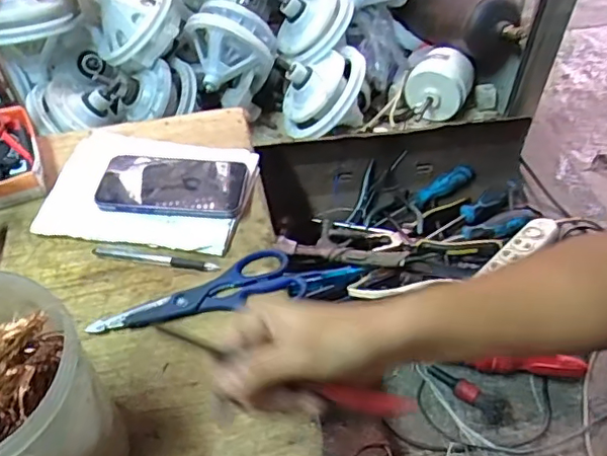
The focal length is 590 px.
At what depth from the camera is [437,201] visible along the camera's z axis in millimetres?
931

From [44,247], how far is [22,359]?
26.2 cm

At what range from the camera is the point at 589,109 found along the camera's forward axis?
4.252ft

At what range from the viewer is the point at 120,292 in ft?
1.967

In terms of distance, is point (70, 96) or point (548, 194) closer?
point (70, 96)

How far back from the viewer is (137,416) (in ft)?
1.692

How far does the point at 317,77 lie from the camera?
0.912 metres

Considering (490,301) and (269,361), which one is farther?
(490,301)

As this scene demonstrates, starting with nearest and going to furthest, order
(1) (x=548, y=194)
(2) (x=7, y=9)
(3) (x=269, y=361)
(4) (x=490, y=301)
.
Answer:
1. (3) (x=269, y=361)
2. (4) (x=490, y=301)
3. (2) (x=7, y=9)
4. (1) (x=548, y=194)

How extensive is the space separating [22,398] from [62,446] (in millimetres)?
40

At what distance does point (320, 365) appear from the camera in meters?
0.337

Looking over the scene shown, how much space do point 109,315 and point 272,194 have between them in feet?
1.248

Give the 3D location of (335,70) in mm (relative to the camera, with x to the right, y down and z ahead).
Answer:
(50, -245, 914)

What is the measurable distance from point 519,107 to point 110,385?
0.727 metres

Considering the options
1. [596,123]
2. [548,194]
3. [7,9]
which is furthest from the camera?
[596,123]

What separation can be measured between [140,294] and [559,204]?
2.722 feet

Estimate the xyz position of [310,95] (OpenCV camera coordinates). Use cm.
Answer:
(1.0, -20.5, 91.4)

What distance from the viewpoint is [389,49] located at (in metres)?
0.996

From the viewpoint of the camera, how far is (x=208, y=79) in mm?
929

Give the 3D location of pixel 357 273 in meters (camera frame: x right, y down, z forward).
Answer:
(0.078, 0.065, 0.842)

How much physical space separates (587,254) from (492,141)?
0.550 metres

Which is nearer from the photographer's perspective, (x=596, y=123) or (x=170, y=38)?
(x=170, y=38)

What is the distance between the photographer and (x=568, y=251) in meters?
0.429
